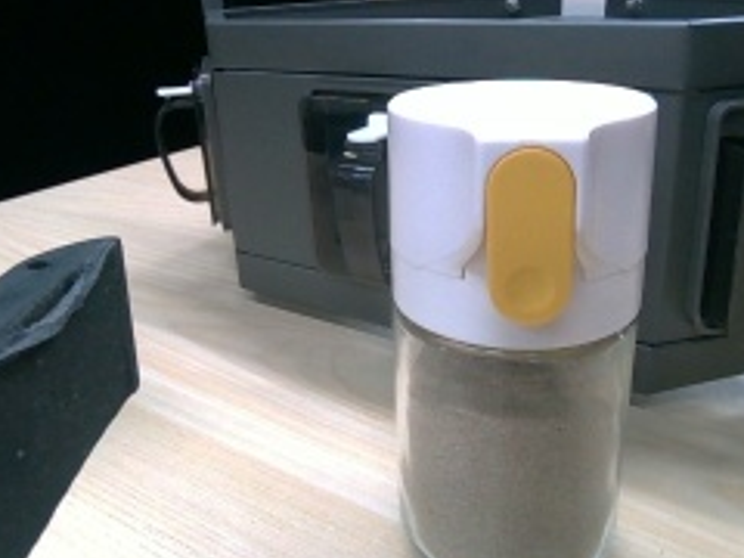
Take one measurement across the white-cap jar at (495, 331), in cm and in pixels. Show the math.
Actual span ≈ 5.1 cm
Edge pixels: (398, 331), (630, 331)
Apparent span = 630 - 398 = 232 px
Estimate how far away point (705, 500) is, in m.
0.202
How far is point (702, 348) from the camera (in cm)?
23.3
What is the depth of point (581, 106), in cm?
13.6
